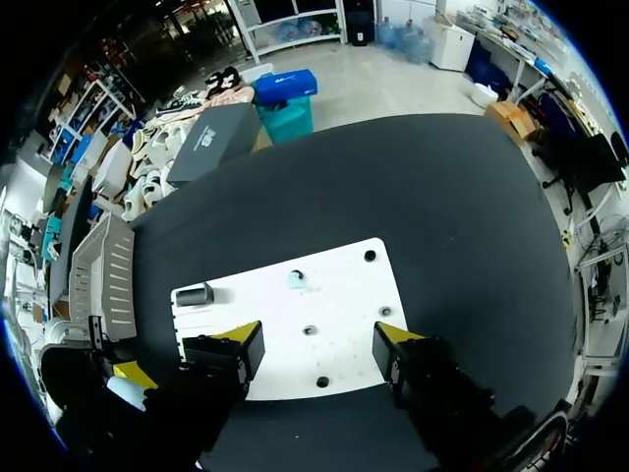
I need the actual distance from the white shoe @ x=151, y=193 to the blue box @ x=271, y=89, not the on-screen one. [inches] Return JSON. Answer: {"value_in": 31.5}
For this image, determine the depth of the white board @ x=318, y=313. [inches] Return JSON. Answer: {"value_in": 8.3}
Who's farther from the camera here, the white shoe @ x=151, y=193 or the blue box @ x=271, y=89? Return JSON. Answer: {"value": "blue box"}
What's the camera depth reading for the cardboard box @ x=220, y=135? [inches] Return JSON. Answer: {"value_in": 20.1}
